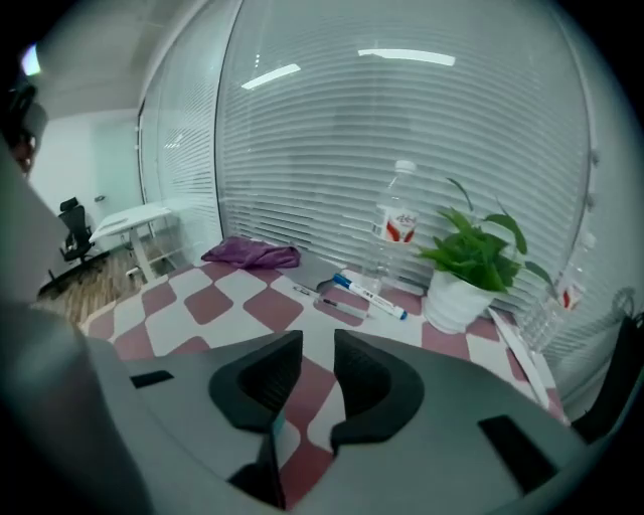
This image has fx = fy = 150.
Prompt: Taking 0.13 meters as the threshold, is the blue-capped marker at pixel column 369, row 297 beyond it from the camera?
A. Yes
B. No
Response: A

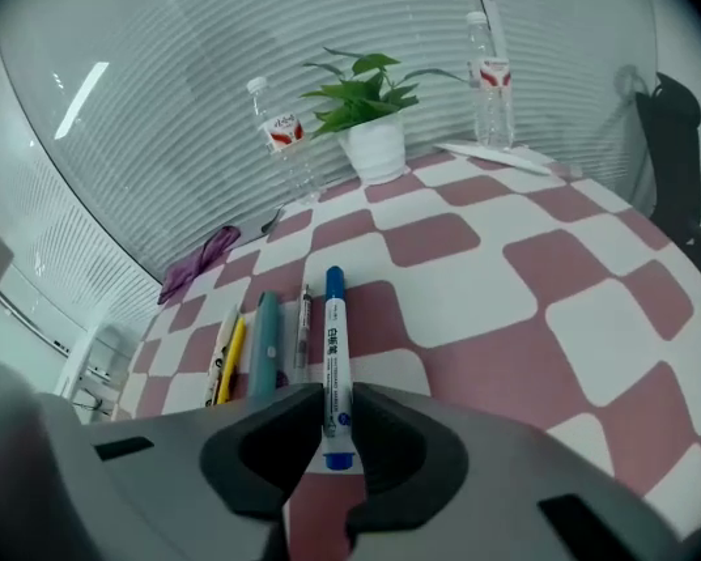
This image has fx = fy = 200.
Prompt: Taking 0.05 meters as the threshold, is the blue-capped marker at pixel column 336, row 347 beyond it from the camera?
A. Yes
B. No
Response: A

